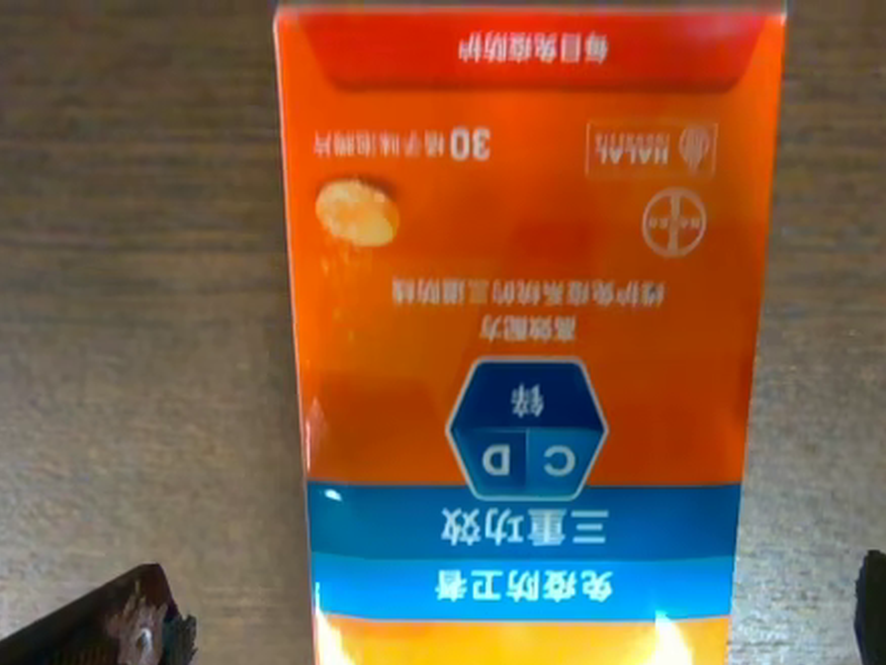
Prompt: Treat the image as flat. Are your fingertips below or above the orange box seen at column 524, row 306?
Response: Below.

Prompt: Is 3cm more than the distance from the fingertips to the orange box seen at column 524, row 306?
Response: No.

